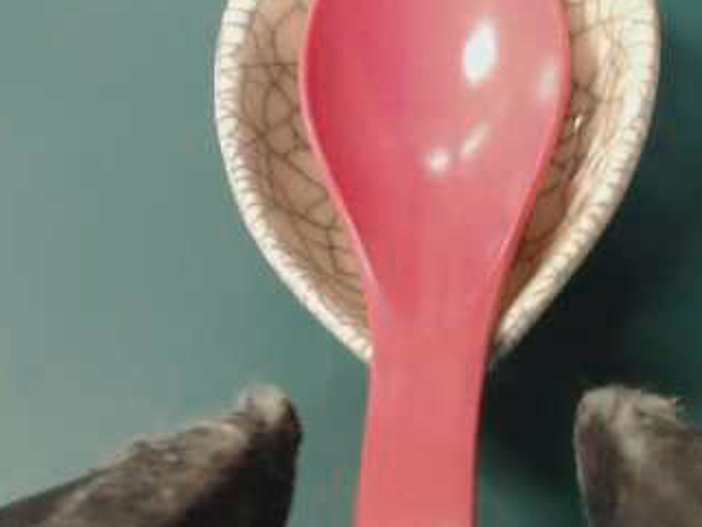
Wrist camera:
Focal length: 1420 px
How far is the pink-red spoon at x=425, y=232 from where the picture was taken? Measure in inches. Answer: approx. 7.1 inches
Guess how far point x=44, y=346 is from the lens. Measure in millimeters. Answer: approx. 208 millimeters
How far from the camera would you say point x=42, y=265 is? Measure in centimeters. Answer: approx. 21.6 centimeters
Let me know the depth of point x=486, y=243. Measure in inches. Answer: approx. 6.9 inches
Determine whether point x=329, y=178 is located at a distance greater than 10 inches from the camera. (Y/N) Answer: N
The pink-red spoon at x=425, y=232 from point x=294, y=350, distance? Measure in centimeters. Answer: approx. 3.1 centimeters
